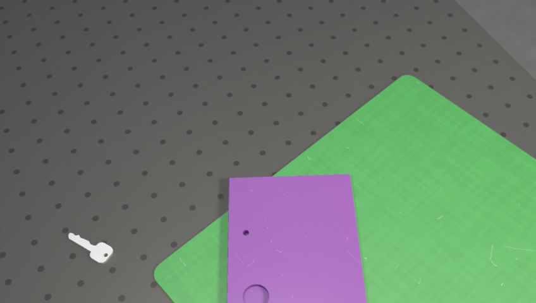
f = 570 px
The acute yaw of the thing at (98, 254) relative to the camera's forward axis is 58°.
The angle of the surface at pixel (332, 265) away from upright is 90°.
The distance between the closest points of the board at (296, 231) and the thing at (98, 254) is 4 in.
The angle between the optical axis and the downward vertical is 36°.
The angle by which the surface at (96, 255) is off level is 1°.
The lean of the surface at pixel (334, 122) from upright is 89°.
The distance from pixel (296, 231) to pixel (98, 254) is 7 in.
